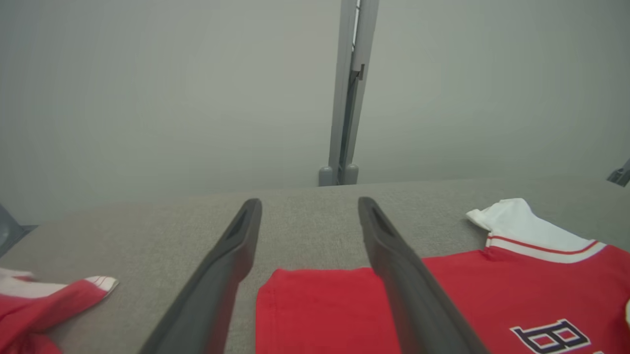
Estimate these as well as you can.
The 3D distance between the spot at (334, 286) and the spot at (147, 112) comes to 0.563 m.
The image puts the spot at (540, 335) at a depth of 0.203 m.
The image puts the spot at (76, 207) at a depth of 0.659 m.
